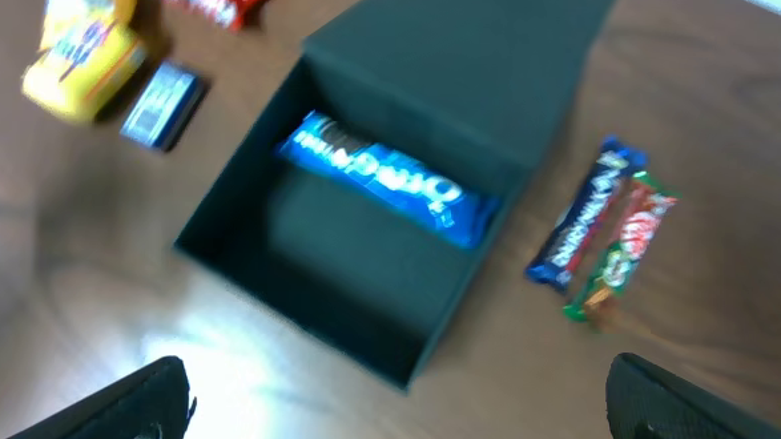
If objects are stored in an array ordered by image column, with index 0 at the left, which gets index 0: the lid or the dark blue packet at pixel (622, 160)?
the lid

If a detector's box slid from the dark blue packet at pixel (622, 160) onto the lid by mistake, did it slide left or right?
left

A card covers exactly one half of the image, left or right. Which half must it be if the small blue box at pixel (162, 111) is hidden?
left

